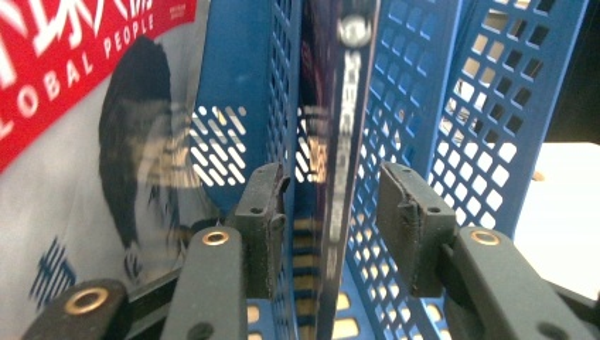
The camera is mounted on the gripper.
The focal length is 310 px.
Between the surface at (382, 98) and the surface at (568, 125), the one that comes first in depth is the surface at (382, 98).
The distance from the surface at (200, 163) to the surface at (449, 84) is 0.24 m.
Relative to the camera, the surface at (467, 234) sits at a depth of 0.07 m.
The surface at (449, 84) sits 0.28 m from the camera.
Looking at the surface at (36, 176) and the surface at (200, 163), the camera sits closer to the surface at (36, 176).
The image puts the surface at (358, 267) at a depth of 0.28 m.
